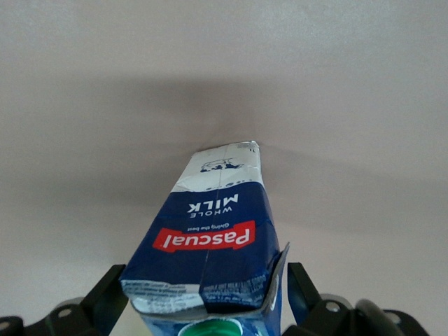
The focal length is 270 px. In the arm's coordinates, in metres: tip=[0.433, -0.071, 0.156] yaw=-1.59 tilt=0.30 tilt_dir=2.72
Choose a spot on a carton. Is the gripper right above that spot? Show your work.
Carton: pixel (210, 238)
Going straight down, the gripper lands at: (231, 169)
Offset right in the picture ≈ 0.004 m
Offset up in the picture ≈ 0.031 m (as if seen from straight overhead; perspective puts the point's pixel below the landing spot)
Picture right, in the arm's axes = (cos(yaw), sin(yaw)) = (cos(-1.59), sin(-1.59)) = (-0.019, -1.000)
Picture up, in the arm's axes = (-sin(yaw), cos(yaw)) = (1.000, -0.019)
Move = offset right × picture right + offset up × picture up = 0.004 × (-0.019, -1.000) + 0.031 × (1.000, -0.019) = (0.031, -0.005) m
Goal = tip + move = (0.433, -0.071) + (0.031, -0.005) = (0.464, -0.076) m
Length of the move = √(0.031² + (-0.005)²) = 0.031 m
Lined up (within 0.02 m)? 0.031 ≥ 0.02, so no
